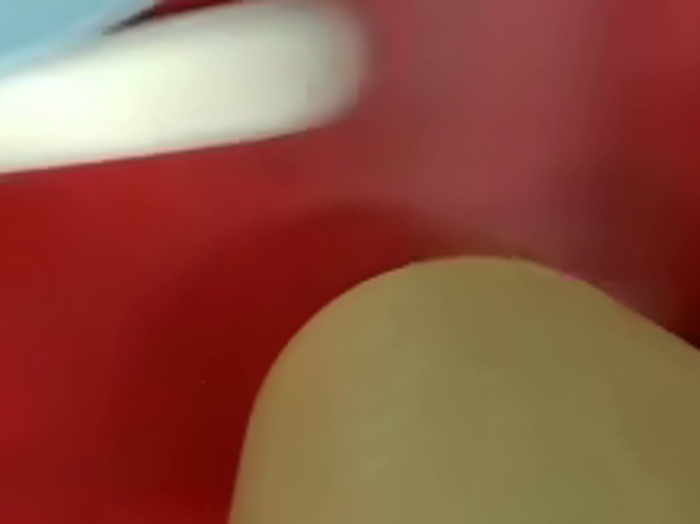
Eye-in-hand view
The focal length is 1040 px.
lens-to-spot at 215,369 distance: 19.5 cm
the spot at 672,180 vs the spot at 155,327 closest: the spot at 155,327
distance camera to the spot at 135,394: 18.7 cm
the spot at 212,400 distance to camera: 19.7 cm
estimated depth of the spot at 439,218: 21.4 cm
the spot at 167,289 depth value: 18.3 cm
